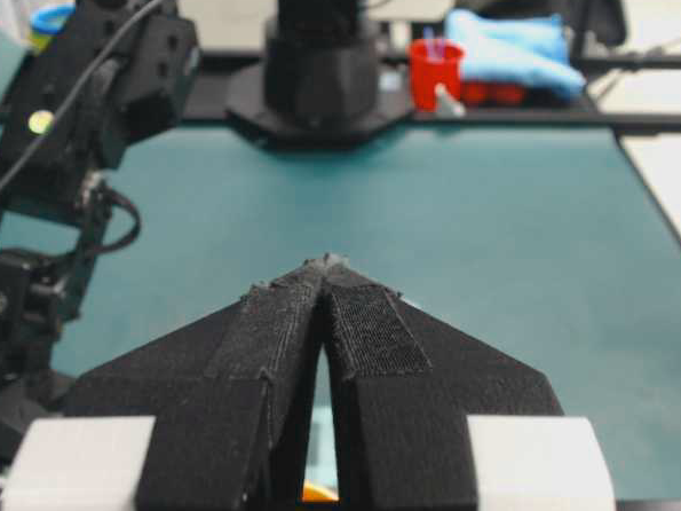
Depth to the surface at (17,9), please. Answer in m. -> I'd say 0.825 m.
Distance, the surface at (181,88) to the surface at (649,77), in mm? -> It's about 754 mm.
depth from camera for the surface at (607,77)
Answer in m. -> Approximately 0.899 m.
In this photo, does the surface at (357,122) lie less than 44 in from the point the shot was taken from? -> yes
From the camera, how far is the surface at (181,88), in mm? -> The depth is 344 mm.
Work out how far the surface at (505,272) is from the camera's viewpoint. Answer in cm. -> About 55.2 cm from the camera.
